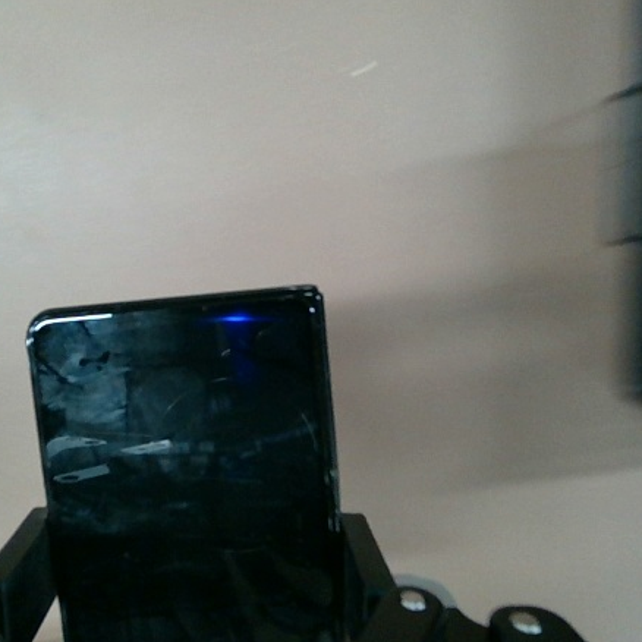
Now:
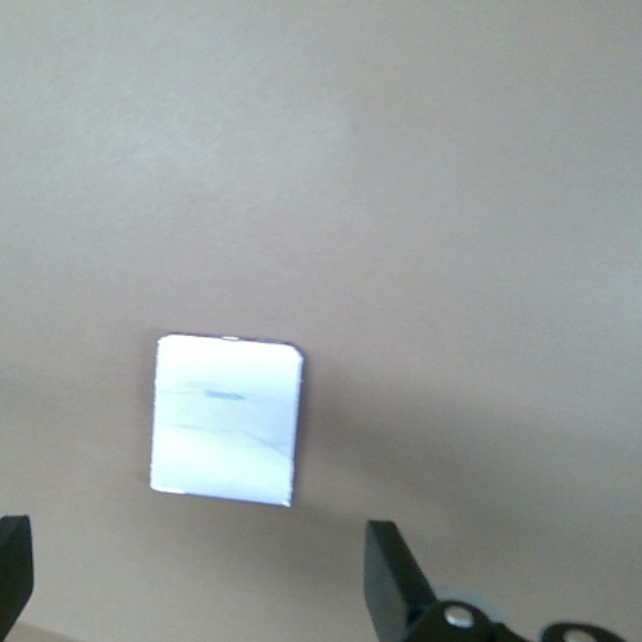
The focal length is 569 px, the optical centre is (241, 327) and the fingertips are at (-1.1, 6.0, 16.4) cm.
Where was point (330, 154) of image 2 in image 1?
[32, 145]
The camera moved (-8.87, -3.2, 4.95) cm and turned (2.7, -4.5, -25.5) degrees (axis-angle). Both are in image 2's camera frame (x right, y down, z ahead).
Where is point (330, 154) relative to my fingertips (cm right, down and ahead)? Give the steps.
Match in image 1: (32, 145)
Lens distortion: small
Corrected for the turn = (32, 145) rotated by (-2.7, 4.5, 25.5) degrees = (171, 117)
Shift in x = 171 − 330 = -159 px
Pixels from centre = 171 − 241 = -70 px
Depth = (focal length × move right − pixels from centre × move ahead) ÷ shift = (569 × (-8.87) − (-70) × 4.95) ÷ (-159) = (-5047.03 − (-346.5)) ÷ (-159) = -4700.53 ÷ (-159) = 29.6 cm
Right of the camera = (x − centre x) × depth ÷ focal length = (330 − 241) × 29.6 ÷ 569 = 4.6 cm
Down from the camera = (y − centre y) × depth ÷ focal length = (154 − 327) × 29.6 ÷ 569 = -9.0 cm
From the fingertips = (right, down, depth) − fingertips = (4.6, -9.0, 29.6) − (-1.1, 6.0, 16.4) = (5.7, -15.0, 13.2) cm
If I closed now, would that point be between the fingertips? no
